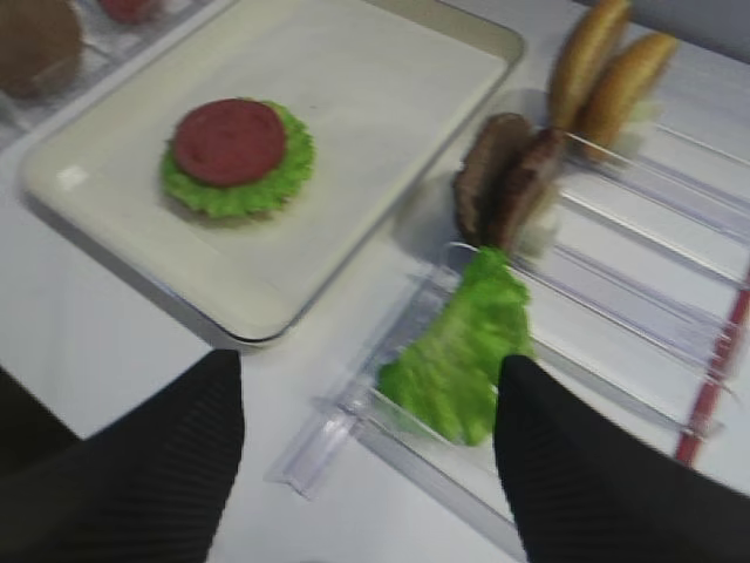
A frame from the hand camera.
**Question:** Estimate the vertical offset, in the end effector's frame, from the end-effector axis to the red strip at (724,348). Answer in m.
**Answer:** Down 0.115 m.

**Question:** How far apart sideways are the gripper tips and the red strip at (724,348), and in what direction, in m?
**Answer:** Right 0.220 m.

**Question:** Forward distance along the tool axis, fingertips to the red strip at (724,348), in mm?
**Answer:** 212 mm.

